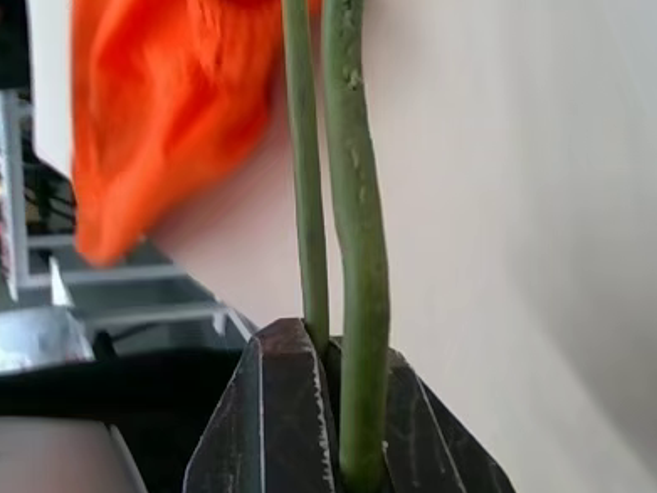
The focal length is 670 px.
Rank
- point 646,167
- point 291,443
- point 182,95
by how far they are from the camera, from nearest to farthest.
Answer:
point 291,443 < point 646,167 < point 182,95

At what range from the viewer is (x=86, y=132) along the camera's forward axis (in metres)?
0.37

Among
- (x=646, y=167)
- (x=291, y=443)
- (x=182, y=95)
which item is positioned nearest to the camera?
(x=291, y=443)

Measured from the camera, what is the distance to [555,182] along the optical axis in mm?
125

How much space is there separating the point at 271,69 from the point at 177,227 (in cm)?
13.6

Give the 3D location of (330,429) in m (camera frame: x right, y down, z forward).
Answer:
(0.000, 0.018, 0.065)

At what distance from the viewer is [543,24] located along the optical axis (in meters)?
0.13

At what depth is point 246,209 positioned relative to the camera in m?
0.24

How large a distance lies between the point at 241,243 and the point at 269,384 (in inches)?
7.06

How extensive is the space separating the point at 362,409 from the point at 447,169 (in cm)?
9.5

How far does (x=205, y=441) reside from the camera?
65 millimetres

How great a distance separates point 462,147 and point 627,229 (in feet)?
0.14

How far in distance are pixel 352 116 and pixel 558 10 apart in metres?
0.08

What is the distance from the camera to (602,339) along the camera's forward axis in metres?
0.12

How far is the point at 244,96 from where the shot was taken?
0.598ft

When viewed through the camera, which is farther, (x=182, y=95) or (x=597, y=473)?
(x=182, y=95)

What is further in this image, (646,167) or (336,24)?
(646,167)

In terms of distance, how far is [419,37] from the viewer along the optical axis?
15.6 cm

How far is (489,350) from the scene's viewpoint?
5.50 inches

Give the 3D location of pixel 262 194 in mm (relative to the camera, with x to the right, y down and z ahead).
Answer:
(-23, -18, 232)

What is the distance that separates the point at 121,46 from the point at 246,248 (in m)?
0.09

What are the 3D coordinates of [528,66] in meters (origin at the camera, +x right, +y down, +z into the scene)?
(0.037, -0.033, 0.130)

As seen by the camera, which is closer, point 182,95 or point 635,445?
point 635,445
